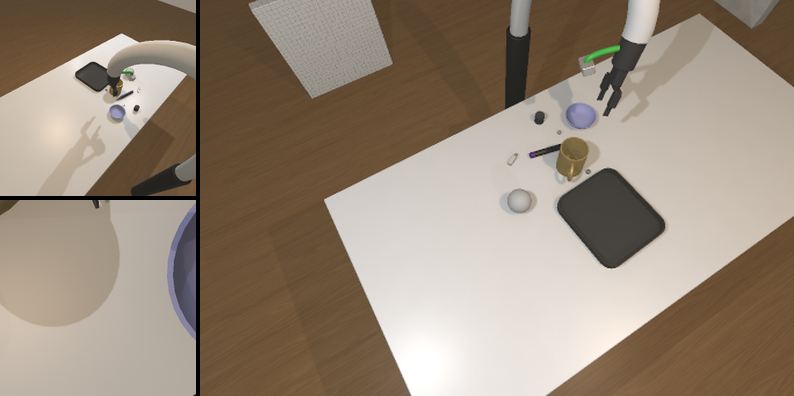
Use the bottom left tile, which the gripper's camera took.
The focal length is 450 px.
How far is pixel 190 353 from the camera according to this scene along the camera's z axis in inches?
10.31

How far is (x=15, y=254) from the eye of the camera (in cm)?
26.9

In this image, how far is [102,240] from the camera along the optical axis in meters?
0.257

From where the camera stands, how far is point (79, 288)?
0.266 meters

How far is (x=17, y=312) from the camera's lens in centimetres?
27.7
